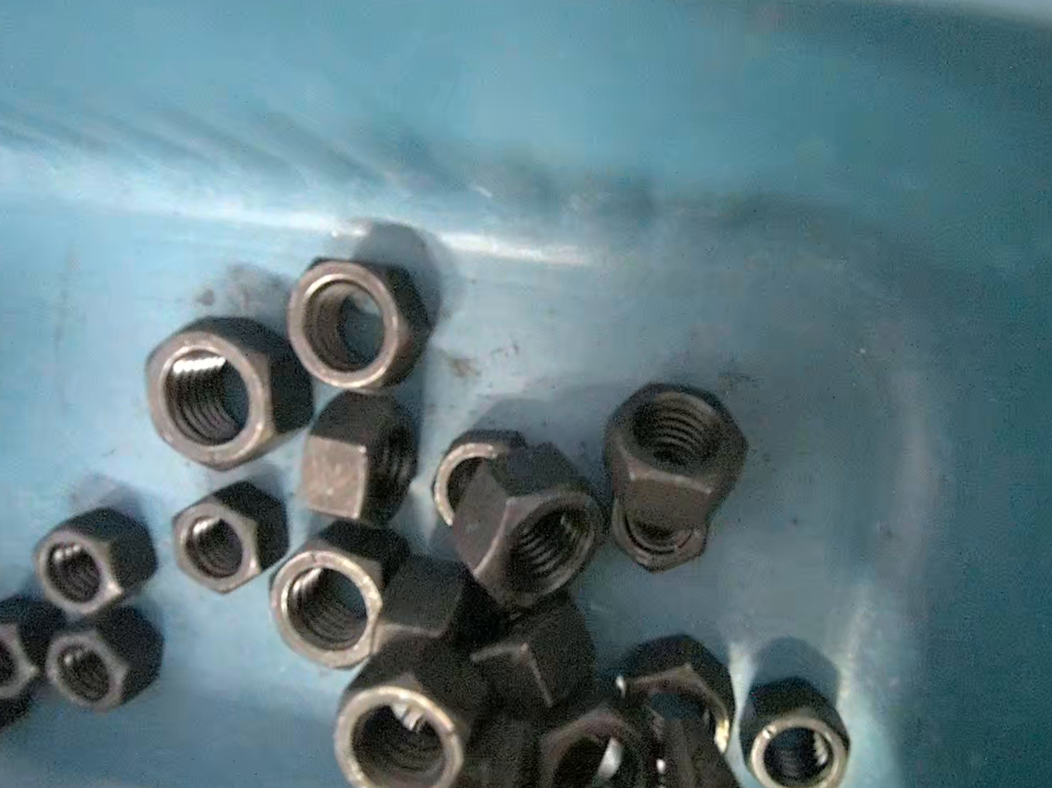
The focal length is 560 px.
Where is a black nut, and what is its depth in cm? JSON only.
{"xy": [229, 529], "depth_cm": 11.5}
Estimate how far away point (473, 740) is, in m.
0.09
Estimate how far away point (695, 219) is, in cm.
9.1
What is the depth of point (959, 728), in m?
0.09
